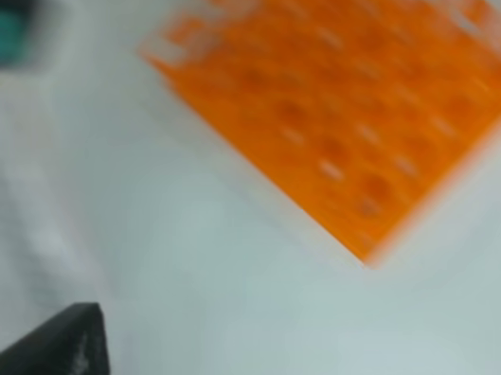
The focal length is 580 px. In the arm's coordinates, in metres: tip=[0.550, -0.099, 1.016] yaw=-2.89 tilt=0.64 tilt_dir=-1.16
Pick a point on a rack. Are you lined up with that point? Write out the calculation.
Rack: at (351, 109)
Spot straight below the gripper: (342, 333)
Offset right in the image ≈ 0.009 m
Offset up in the image ≈ 0.133 m
Image right, in the arm's axes = (cos(yaw), sin(yaw)) = (cos(-2.89), sin(-2.89)) = (-0.969, -0.249)
Image up, in the arm's axes = (-sin(yaw), cos(yaw)) = (0.249, -0.969)
Move = offset right × image right + offset up × image up = 0.009 × (-0.969, -0.249) + 0.133 × (0.249, -0.969) = (0.024, -0.131) m
New position = tip + move = (0.550, -0.099) + (0.024, -0.131) = (0.574, -0.230) m
Distance to move = √(0.024² + (-0.131)²) = 0.133 m
Lined up (within 0.02 m)? 0.133 ≥ 0.02, so no
